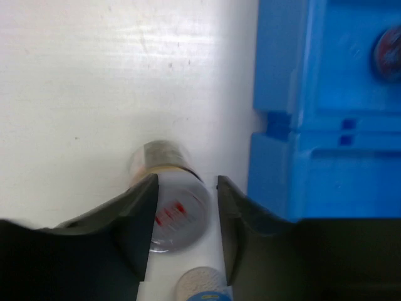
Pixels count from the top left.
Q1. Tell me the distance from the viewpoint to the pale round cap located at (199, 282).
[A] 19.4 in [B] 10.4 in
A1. [B]

